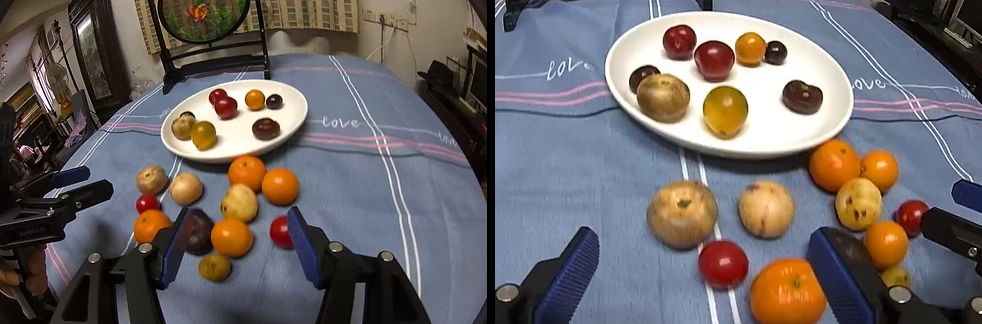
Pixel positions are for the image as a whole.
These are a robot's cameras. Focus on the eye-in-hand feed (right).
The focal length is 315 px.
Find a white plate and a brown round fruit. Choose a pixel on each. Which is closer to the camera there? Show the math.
White plate: pixel (830, 129), depth: about 25.8 cm
Brown round fruit: pixel (682, 213), depth: about 18.7 cm
Depths: 18.7 < 25.8
Closer: brown round fruit
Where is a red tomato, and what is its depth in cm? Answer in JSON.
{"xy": [723, 264], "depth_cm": 16.9}
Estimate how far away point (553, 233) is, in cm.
19.2
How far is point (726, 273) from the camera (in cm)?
16.7
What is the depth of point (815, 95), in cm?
29.3
